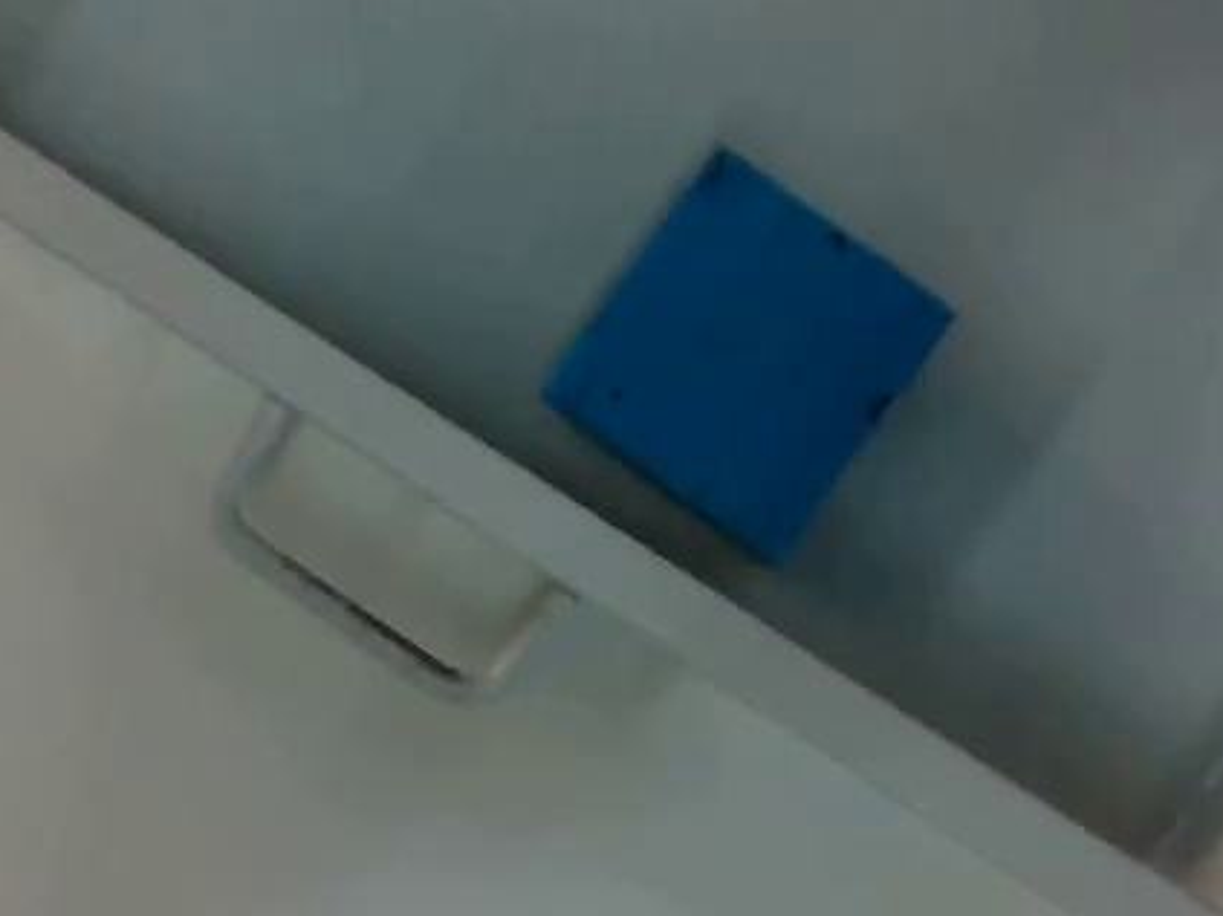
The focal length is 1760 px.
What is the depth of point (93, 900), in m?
0.34
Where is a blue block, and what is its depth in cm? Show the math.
Pixel: (753, 345)
Opposite edges: (658, 482), (837, 230)
Span in pixels = √((837 - 658)² + (482 - 230)²) = 309 px
True span ≈ 5.0 cm
Distance = focal length · true span / span in pixels = 1760 · 5.0 / 309 = 28.5 cm
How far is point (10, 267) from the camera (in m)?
0.35
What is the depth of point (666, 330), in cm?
29.1
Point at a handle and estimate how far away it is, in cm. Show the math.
Pixel: (380, 562)
Opposite edges: (234, 462), (524, 657)
Span in pixels = √((524 - 234)² + (657 - 462)²) = 349 px
True span ≈ 7.0 cm
Distance = focal length · true span / span in pixels = 1760 · 7.0 / 349 = 35.3 cm
